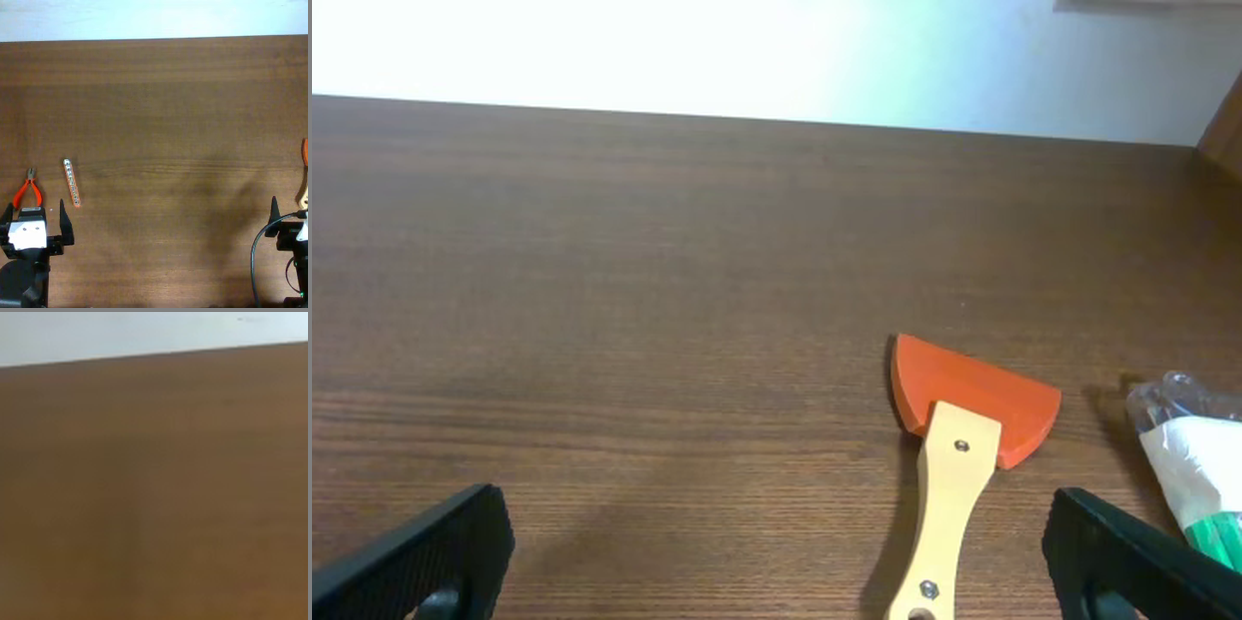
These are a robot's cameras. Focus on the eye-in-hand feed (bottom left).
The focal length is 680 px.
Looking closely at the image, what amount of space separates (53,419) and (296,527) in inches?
9.86

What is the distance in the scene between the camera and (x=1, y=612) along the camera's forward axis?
37.2 cm

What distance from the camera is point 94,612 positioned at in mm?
358

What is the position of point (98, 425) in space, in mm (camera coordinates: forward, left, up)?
(538, 41, 30)

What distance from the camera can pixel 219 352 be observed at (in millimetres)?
617

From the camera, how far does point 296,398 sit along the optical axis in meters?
0.519

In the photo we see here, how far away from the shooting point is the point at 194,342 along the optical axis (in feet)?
2.066

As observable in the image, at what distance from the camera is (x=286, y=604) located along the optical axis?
1.097ft

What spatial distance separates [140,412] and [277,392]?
0.359 ft

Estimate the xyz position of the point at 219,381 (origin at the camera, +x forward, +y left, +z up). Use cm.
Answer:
(56.7, -5.6, 6.9)

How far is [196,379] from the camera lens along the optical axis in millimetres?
578

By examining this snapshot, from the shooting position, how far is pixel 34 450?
52.4 cm

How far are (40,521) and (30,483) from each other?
0.050 meters

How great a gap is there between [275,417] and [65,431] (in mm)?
163

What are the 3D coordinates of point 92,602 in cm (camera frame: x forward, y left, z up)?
(36.5, 3.2, -7.4)

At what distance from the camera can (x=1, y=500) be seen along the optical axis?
1.544 ft
